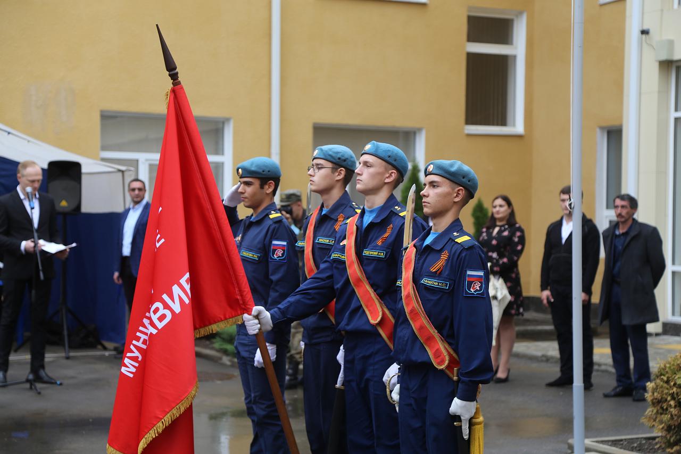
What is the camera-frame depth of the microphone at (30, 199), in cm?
934.4
